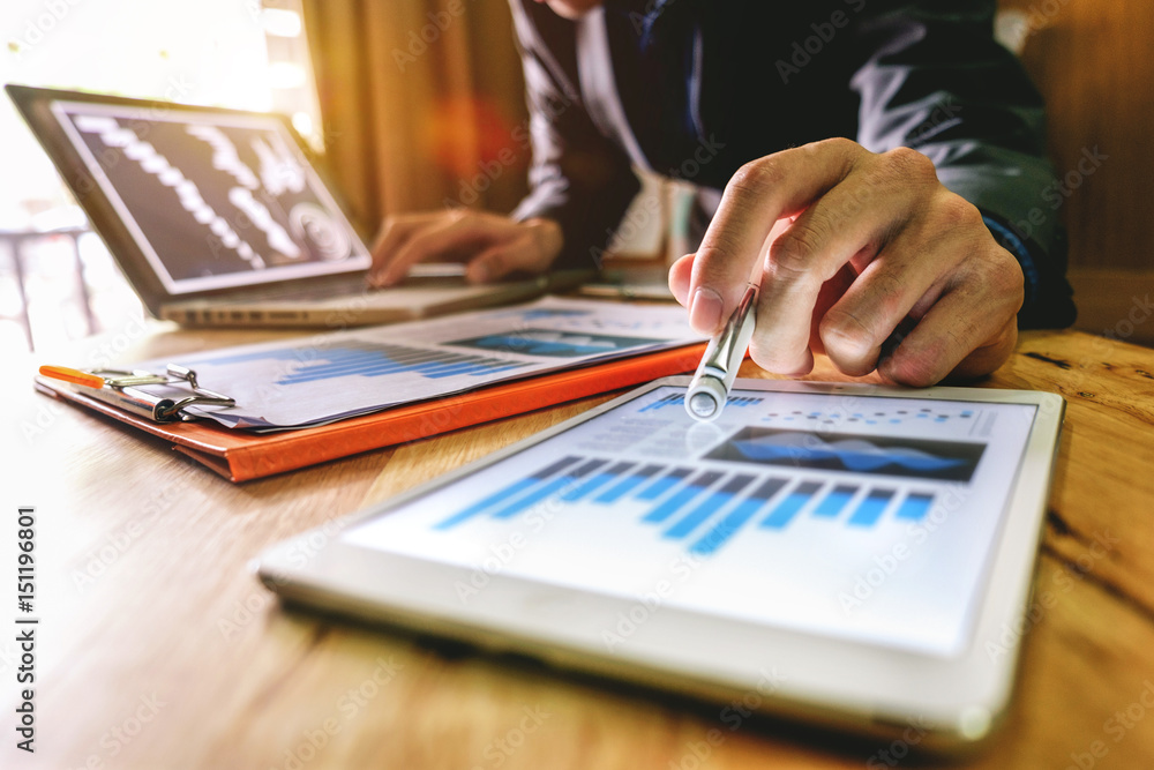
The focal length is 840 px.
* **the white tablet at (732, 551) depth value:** 20 cm
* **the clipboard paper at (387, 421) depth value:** 31 cm
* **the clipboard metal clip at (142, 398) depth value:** 33 cm
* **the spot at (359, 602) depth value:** 19 cm
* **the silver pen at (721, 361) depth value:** 29 cm
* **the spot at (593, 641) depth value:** 17 cm
